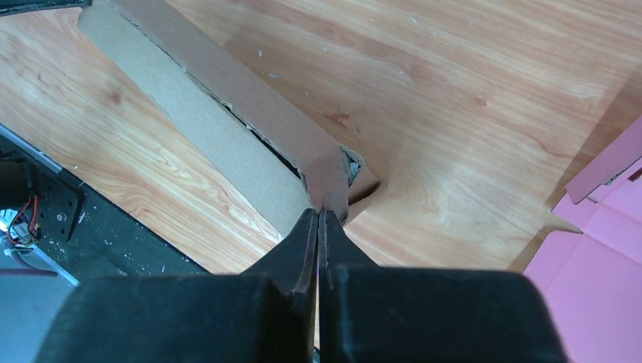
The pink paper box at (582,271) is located 21 centimetres from the end effector's fingertips.
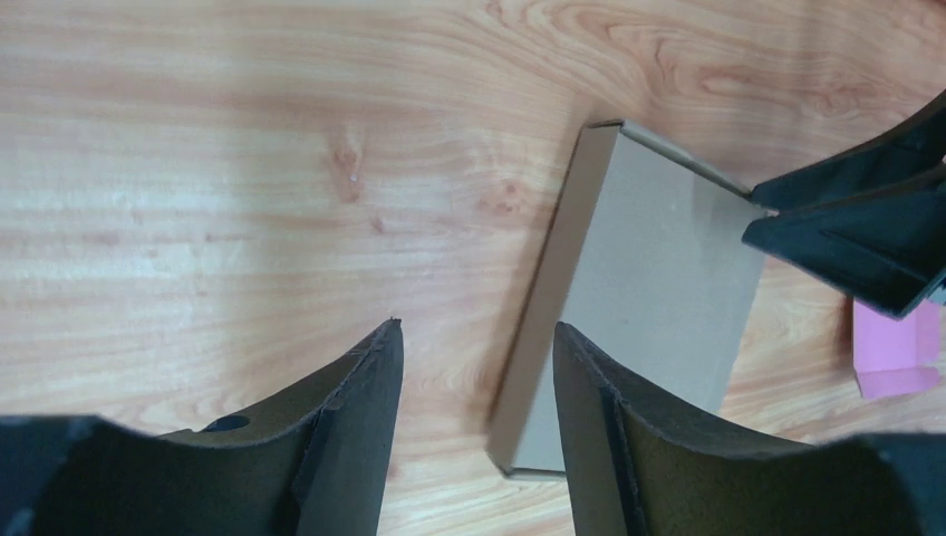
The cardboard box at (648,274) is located 16 centimetres from the end effector's fingertips.
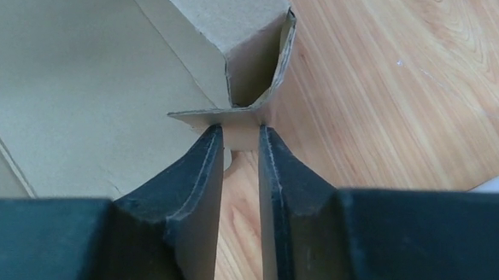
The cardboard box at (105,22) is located 16 centimetres from the end effector's fingertips.
